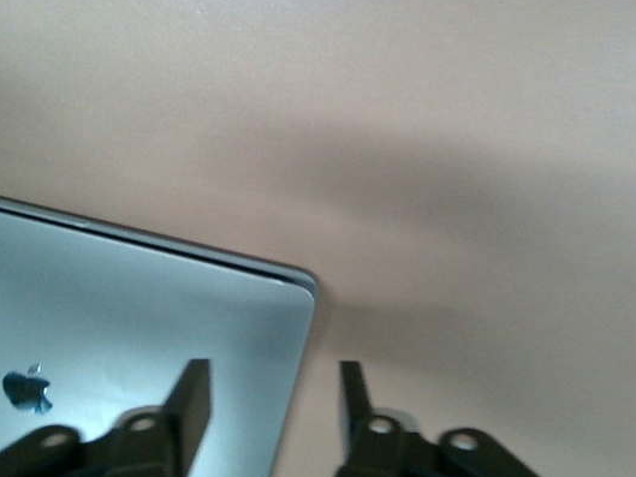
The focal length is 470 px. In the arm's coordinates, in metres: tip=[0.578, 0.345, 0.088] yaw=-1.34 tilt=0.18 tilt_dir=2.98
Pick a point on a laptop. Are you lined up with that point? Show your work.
Laptop: at (89, 311)
Going straight down, the gripper lands at: (296, 284)
Offset right in the image ≈ -0.116 m
Offset up in the image ≈ -0.018 m
Image right, in the arm's axes = (cos(yaw), sin(yaw)) = (cos(-1.34), sin(-1.34)) = (0.229, -0.973)
Image up, in the arm's axes = (-sin(yaw), cos(yaw)) = (0.973, 0.229)
Move = offset right × image right + offset up × image up = -0.116 × (0.229, -0.973) + (-0.018) × (0.973, 0.229) = (-0.044, 0.109) m
Goal = tip + move = (0.578, 0.345) + (-0.044, 0.109) = (0.534, 0.454) m
Distance to move = √((-0.044)² + 0.109²) = 0.118 m
Lined up (within 0.02 m)? 0.118 ≥ 0.02, so no
